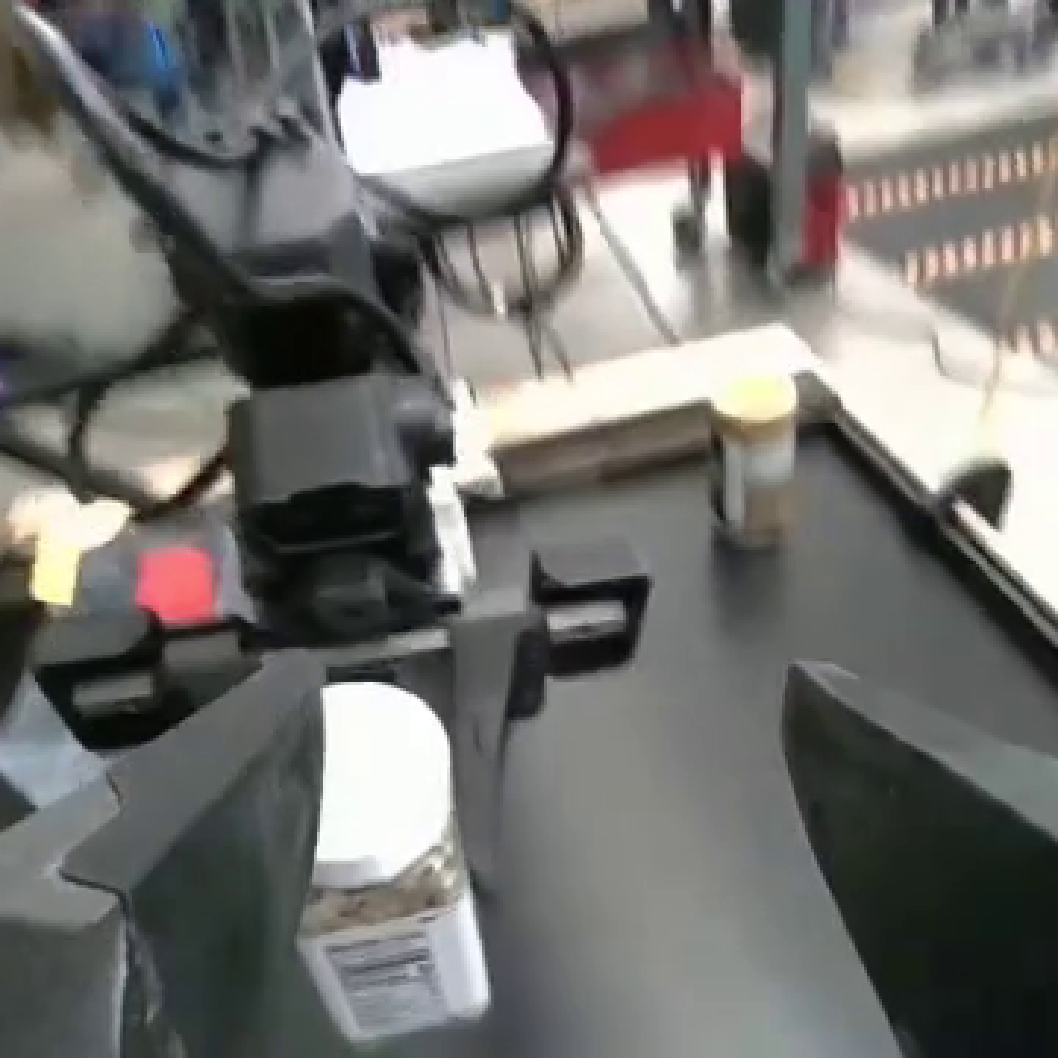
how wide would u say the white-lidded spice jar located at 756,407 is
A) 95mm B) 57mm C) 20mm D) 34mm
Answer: B)
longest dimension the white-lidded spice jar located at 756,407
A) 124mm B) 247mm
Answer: A)
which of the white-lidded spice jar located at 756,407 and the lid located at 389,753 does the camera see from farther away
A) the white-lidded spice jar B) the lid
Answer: A)
